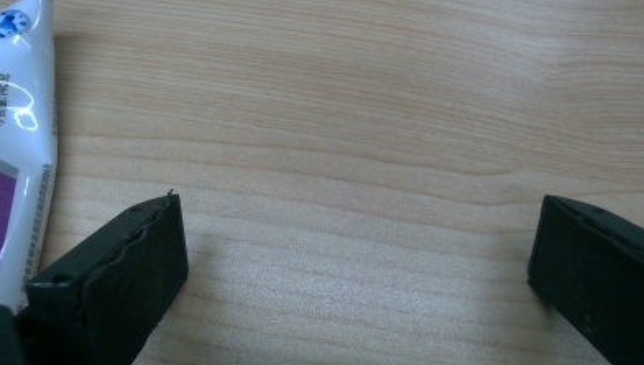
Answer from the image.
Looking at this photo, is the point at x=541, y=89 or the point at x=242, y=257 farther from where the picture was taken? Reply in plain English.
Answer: It would be the point at x=541, y=89.
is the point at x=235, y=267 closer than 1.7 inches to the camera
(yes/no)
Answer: No.
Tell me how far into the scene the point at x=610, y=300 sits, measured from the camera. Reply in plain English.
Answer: Maybe 2.5 inches.
